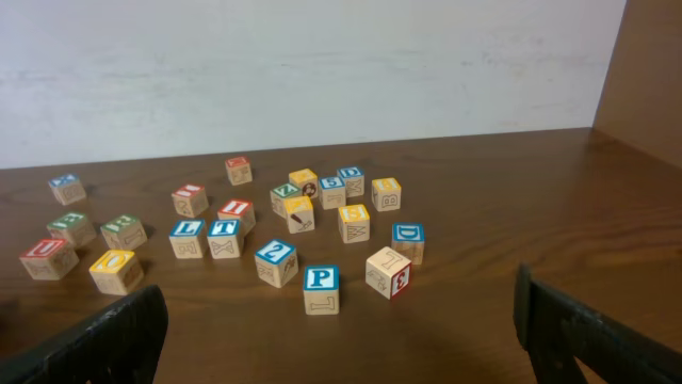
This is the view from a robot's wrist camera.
The pale wooden cube seen at 117,273 lies ahead of the gripper tips, along the gripper axis, by 7.1in.
Taken left-right from the claw, the pale wooden cube seen at 117,273 is located 8.0in left.
In the gripper's forward direction, the gap from the tips to the yellow-faced cube seen at 354,214 measures 10.4in.
Seen from the wrist camera, the yellow-faced cube seen at 354,214 is offset from the fingertips by 0.6in right.
